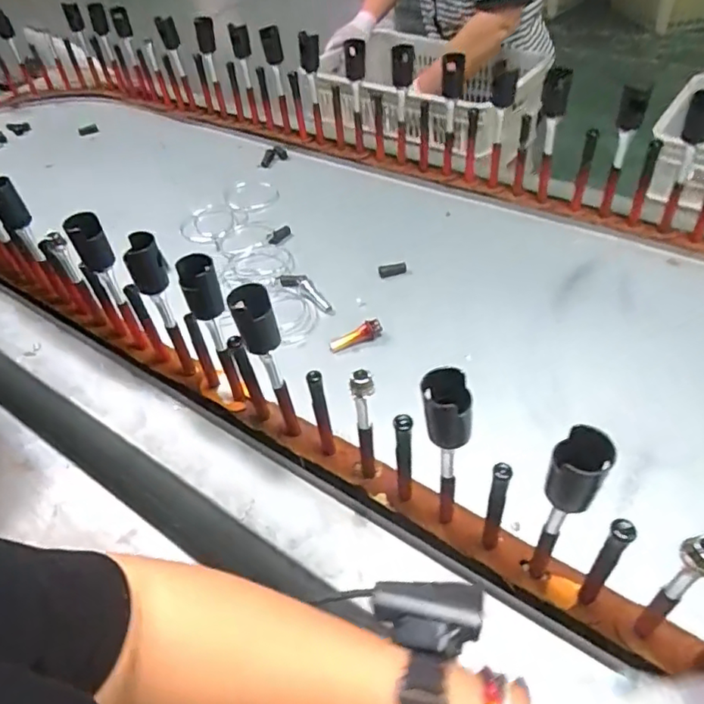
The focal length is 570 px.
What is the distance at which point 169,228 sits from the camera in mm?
1515

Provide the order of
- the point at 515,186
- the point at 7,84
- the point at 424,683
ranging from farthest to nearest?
the point at 7,84 > the point at 515,186 > the point at 424,683

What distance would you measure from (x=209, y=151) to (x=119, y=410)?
826mm

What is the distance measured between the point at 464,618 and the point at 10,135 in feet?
5.776

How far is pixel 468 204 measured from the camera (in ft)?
3.652

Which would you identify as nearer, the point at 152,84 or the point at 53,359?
the point at 53,359

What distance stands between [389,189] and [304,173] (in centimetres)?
21.4

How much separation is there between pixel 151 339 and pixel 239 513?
1.036 ft

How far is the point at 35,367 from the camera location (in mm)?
929

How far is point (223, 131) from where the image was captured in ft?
4.771

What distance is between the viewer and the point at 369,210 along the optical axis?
114.2cm

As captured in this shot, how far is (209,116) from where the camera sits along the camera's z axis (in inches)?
57.97

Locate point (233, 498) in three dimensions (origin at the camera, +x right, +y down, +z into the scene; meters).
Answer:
(-0.150, 0.185, 0.720)

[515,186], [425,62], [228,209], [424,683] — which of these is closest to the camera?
[424,683]

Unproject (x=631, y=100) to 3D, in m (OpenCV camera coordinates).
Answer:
(0.420, -0.378, 0.856)

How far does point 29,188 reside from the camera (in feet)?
5.042

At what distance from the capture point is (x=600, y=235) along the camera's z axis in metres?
1.008

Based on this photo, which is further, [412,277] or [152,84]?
[152,84]

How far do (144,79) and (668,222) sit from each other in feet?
4.739

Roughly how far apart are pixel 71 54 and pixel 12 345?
1.284 meters

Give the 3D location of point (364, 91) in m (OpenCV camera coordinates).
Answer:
(0.028, -0.588, 1.285)

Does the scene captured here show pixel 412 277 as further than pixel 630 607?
Yes

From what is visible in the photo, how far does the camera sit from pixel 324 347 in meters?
0.893
